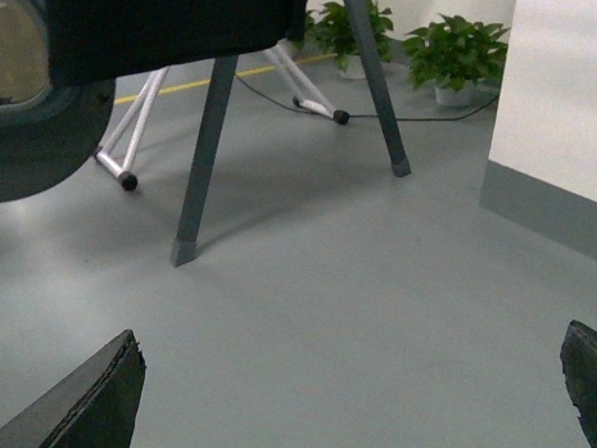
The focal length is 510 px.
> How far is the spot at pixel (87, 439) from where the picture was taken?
0.077 meters or so.
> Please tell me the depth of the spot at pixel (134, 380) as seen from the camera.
The camera is 0.095 meters from the spot at pixel (134, 380).
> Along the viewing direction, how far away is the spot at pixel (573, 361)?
That's 0.095 meters.
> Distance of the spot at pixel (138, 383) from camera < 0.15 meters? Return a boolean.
true
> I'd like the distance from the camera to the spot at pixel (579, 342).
I'd say 0.094 meters.
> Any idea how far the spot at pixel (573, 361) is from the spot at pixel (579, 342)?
~0.004 meters
